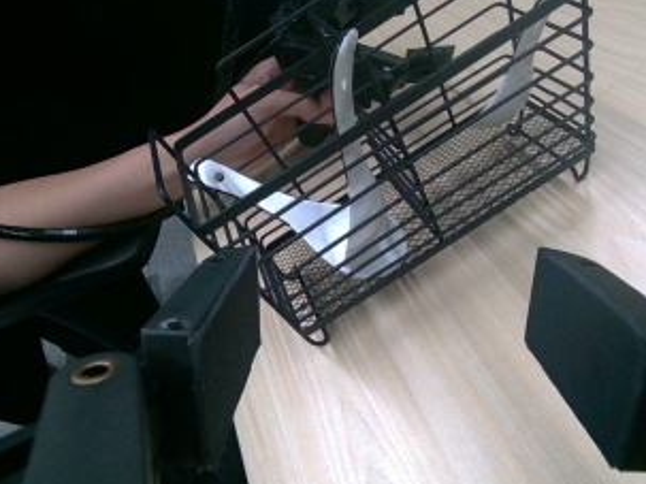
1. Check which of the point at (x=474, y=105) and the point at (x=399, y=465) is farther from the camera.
the point at (x=474, y=105)
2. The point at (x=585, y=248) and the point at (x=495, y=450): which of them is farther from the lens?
the point at (x=585, y=248)
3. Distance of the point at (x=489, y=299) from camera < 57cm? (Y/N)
Y
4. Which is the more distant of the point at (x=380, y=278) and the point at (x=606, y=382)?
the point at (x=380, y=278)
